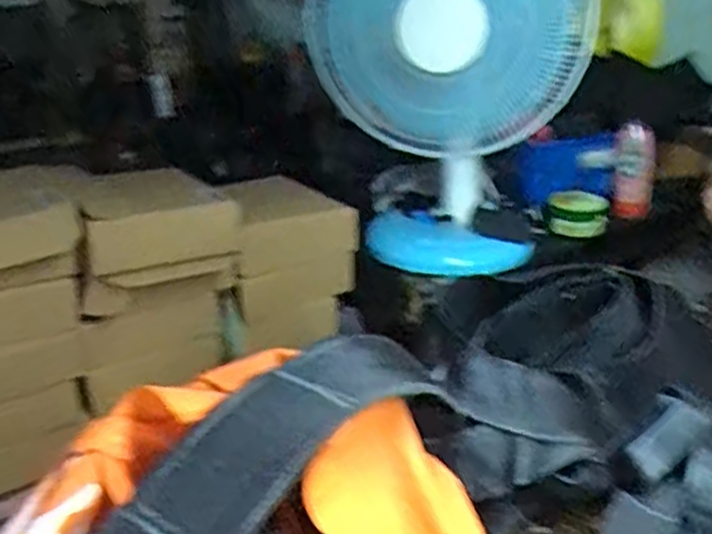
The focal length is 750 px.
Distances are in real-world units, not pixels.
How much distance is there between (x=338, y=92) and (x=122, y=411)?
87.5 centimetres

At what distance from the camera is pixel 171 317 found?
3.528 feet

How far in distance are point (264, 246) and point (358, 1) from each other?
403 millimetres

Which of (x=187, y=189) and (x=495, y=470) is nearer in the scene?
(x=495, y=470)

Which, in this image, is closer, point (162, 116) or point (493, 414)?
point (493, 414)

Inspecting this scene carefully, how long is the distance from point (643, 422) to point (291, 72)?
1610mm

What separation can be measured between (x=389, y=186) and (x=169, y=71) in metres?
1.182

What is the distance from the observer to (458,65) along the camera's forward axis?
112.1 cm

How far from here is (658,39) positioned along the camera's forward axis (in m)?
1.499

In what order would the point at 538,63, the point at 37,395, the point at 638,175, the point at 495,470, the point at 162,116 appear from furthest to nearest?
the point at 162,116 > the point at 638,175 > the point at 538,63 > the point at 37,395 > the point at 495,470

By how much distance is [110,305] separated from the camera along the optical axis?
99.6cm

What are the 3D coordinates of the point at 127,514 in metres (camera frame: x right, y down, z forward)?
(-0.114, 0.123, 0.373)

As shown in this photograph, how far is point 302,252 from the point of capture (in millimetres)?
1170

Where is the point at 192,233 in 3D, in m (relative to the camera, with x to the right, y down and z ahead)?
(-0.227, -0.046, 1.037)

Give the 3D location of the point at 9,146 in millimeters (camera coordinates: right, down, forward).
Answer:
(-985, -343, 2132)

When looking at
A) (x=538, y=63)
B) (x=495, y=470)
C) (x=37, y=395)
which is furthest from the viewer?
(x=538, y=63)

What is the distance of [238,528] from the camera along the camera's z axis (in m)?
0.351

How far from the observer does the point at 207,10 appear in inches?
93.98

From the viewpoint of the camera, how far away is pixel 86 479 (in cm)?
42.2

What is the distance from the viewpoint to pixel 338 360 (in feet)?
1.465

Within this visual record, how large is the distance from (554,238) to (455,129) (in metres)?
0.283

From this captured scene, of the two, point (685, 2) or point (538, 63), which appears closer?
point (538, 63)

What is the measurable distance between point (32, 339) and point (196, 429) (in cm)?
64.3
